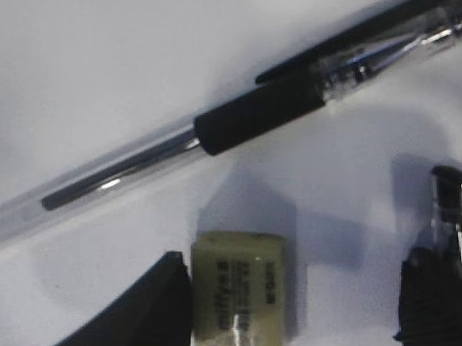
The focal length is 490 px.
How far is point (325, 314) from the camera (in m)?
0.128
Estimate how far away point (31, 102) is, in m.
0.125
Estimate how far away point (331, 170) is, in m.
0.119
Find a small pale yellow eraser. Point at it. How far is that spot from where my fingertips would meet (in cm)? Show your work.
Where the fingertips would meet: at (293, 264), depth ≈ 12.1 cm
Small pale yellow eraser: at (241, 303), depth ≈ 11.7 cm
Forward = object depth − fingertip depth = 11.7 − 12.1 = -0.4 cm
Right of the fingertips ≈ -1.2 cm
Down from the fingertips ≈ 0.8 cm
Distance = √(forward² + right² + down²) = √((-0.4)² + (-1.2)² + 0.8²) = 1.5 cm
